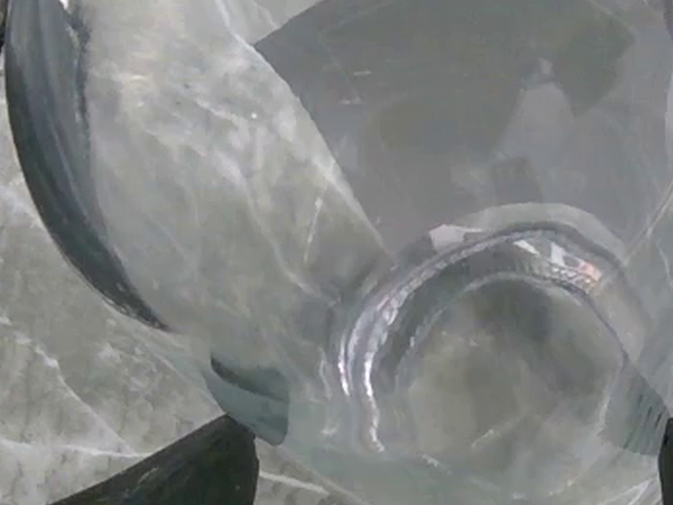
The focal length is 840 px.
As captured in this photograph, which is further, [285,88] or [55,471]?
[285,88]

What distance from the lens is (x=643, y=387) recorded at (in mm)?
243

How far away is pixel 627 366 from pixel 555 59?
95 millimetres

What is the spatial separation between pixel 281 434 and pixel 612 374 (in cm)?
9.9

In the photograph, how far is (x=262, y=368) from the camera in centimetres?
24.2

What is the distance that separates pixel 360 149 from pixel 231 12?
2.06 inches

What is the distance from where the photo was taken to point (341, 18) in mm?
252

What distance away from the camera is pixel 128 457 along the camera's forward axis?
0.233 m

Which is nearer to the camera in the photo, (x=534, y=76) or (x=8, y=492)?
(x=8, y=492)

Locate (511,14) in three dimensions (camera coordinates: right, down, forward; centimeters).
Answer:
(5.2, -7.0, 25.1)

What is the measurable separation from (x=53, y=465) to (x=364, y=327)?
0.090 meters

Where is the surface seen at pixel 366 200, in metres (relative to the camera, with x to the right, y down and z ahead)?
(0.010, -0.015, 0.249)

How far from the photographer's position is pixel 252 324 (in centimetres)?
24.4

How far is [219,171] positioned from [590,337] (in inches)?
4.65

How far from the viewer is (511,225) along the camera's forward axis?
24.7 centimetres

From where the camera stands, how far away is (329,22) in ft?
0.826

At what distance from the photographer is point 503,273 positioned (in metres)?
0.245

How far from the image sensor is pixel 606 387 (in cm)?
24.2

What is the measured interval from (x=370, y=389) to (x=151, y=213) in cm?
7.8

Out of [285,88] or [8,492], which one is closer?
[8,492]

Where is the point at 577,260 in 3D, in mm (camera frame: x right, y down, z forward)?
(72, 2, 246)
